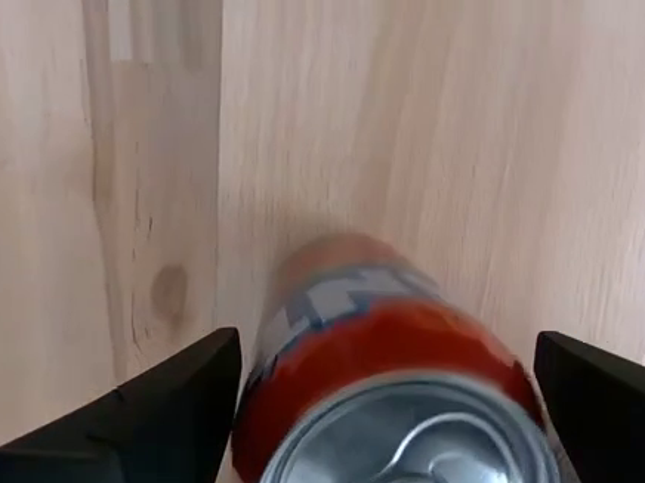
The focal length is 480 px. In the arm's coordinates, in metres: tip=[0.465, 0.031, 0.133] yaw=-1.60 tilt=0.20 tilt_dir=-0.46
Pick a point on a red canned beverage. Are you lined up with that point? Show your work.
Red canned beverage: pixel (391, 440)
Spot straight below the gripper: (401, 347)
Error right in the picture: about -0.006 m
Error up in the picture: about -0.009 m
Picture right, in the arm's axes = (cos(yaw), sin(yaw)) = (cos(-1.60), sin(-1.60)) = (-0.029, -1.000)
Picture up, in the arm's axes = (-sin(yaw), cos(yaw)) = (1.000, -0.029)
Move = error right * picture right + error up * picture up = -0.006 * (-0.029, -1.000) + (-0.009) * (1.000, -0.029) = (-0.009, 0.006) m
Target = tip + move = (0.465, 0.031) + (-0.009, 0.006) = (0.456, 0.037) m
Distance to move = sqrt((-0.009)^2 + 0.006^2) = 0.011 m
Lined up (within 0.02 m)? 0.011 < 0.02, so yes
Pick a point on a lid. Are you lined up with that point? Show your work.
Lid: pixel (416, 455)
Spot straight below the gripper: (401, 347)
Error right in the picture: about -0.002 m
Error up in the picture: about -0.012 m
Picture right, in the arm's axes = (cos(yaw), sin(yaw)) = (cos(-1.60), sin(-1.60)) = (-0.029, -1.000)
Picture up, in the arm's axes = (-sin(yaw), cos(yaw)) = (1.000, -0.029)
Move = error right * picture right + error up * picture up = -0.002 * (-0.029, -1.000) + (-0.012) * (1.000, -0.029) = (-0.012, 0.002) m
Target = tip + move = (0.465, 0.031) + (-0.012, 0.002) = (0.453, 0.033) m
Distance to move = sqrt((-0.012)^2 + 0.002^2) = 0.012 m
Lined up (within 0.02 m)? 0.012 < 0.02, so yes
